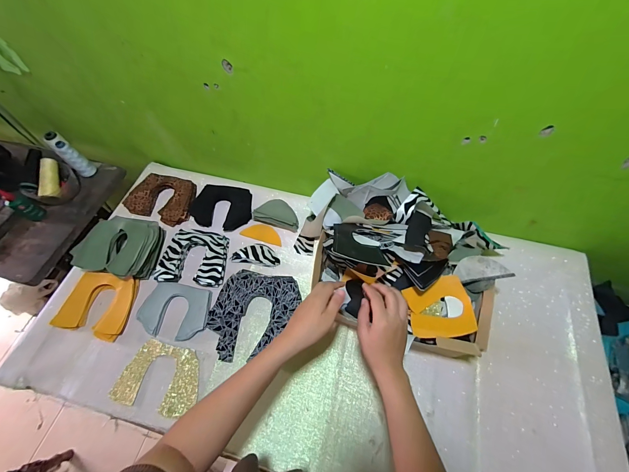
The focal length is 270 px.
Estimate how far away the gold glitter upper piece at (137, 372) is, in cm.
56.5
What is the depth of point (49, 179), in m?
0.736
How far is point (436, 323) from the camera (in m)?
0.530
